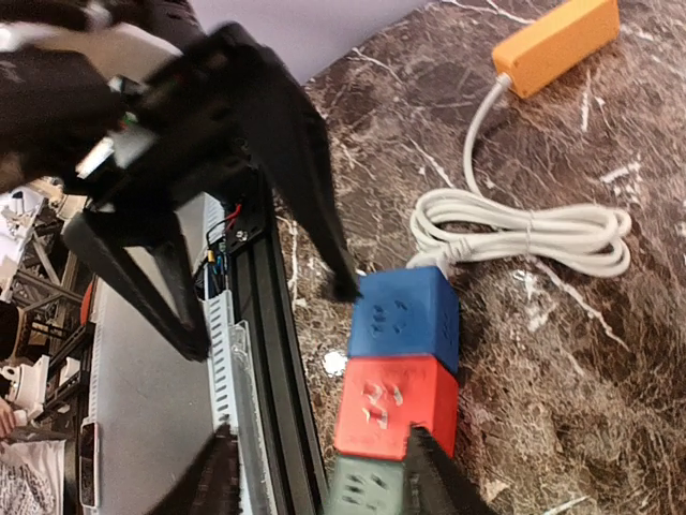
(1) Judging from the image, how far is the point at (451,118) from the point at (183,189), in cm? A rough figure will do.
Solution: ~29 cm
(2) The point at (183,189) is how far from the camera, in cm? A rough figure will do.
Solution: Depth: 16 cm.
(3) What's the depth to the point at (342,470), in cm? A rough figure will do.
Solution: 19 cm, roughly.
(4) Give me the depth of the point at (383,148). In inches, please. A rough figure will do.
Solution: Approximately 15 in.
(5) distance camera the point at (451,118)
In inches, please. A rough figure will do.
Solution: I'd say 14 in.
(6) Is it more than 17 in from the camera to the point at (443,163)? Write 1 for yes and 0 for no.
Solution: 0
